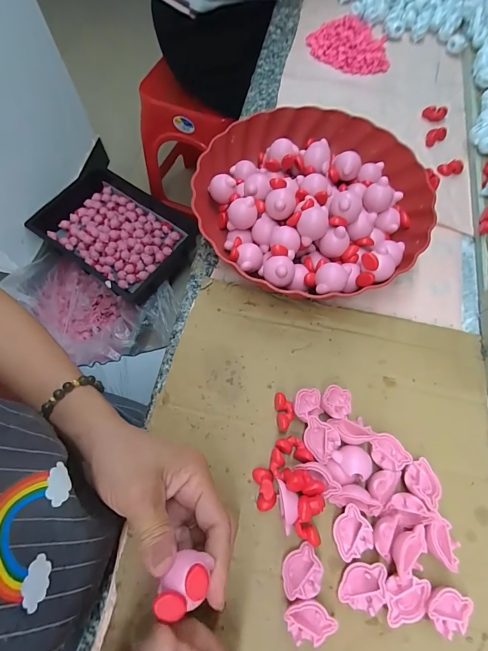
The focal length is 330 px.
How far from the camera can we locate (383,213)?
35.4 centimetres

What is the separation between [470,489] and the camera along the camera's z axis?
27.1cm

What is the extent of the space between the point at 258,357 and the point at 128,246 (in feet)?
3.02

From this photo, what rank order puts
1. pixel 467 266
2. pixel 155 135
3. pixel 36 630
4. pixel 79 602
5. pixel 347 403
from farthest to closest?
pixel 155 135, pixel 467 266, pixel 347 403, pixel 79 602, pixel 36 630

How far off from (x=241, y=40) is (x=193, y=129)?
0.24m

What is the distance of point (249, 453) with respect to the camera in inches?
11.07

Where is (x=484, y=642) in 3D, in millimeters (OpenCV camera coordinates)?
(173, 227, 235)

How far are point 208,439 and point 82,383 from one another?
11.4 cm

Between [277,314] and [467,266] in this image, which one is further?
[467,266]

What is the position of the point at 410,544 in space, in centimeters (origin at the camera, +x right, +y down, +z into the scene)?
(12.2, 16.0, 24.0)

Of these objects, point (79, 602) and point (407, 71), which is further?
point (407, 71)

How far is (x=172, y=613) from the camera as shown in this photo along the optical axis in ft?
0.58

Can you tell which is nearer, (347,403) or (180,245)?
(347,403)

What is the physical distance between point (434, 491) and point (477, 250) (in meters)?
0.27

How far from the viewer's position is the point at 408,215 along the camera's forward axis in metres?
0.36

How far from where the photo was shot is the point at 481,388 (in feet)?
1.01

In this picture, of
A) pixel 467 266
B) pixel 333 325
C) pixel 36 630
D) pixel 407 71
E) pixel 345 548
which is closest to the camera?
pixel 36 630

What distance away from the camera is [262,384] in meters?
0.30

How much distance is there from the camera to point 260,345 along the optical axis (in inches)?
12.56

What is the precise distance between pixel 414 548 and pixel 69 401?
0.28 m

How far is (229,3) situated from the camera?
0.69 m

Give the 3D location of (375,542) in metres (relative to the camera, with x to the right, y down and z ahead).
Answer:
(0.097, 0.159, 0.241)

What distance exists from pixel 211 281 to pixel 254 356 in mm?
92
